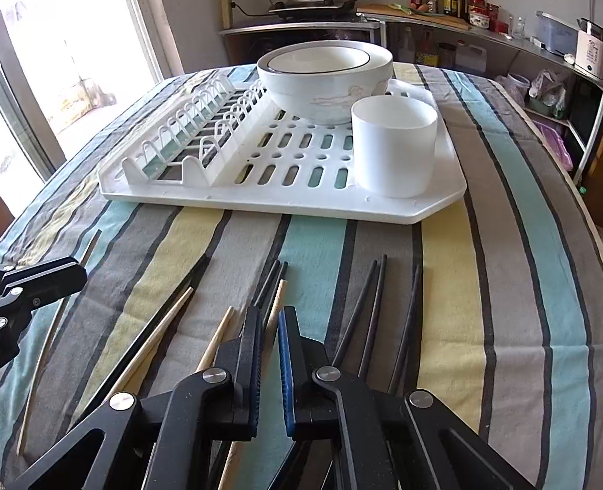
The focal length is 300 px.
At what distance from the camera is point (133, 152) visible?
326 millimetres

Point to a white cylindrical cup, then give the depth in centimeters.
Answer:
[392, 154], 19.6 centimeters

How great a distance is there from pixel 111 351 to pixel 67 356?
47 millimetres

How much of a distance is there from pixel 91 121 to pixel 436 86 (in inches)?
137.71

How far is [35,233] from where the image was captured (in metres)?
0.268

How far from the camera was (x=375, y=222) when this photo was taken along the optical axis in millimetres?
227

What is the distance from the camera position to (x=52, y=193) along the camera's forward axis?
1.063 ft

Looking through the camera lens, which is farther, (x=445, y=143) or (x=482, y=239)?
(x=445, y=143)

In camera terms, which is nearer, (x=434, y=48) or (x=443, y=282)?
(x=443, y=282)

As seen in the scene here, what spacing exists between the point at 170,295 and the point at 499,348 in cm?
22.9

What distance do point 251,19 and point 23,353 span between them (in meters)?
1.614

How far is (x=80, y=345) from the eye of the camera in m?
0.172

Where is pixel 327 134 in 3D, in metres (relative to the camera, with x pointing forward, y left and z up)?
(0.309, -0.031, 0.120)

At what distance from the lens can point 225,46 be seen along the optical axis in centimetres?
116.9

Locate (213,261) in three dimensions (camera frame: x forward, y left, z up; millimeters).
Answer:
(216, 65, -13)

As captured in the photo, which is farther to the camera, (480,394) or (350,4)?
(350,4)

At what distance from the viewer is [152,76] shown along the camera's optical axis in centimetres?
105.4

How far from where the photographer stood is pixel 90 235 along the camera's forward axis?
0.813ft
